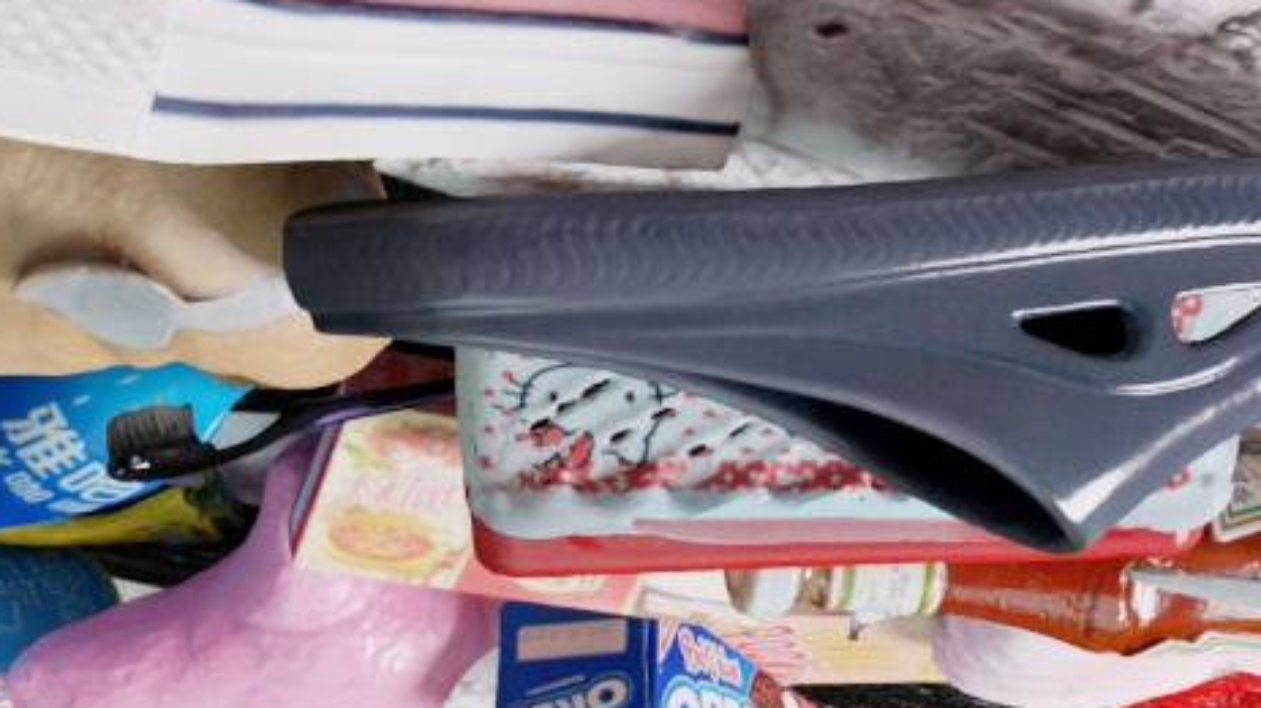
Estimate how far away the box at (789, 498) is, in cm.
66.4
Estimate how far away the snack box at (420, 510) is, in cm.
75.0
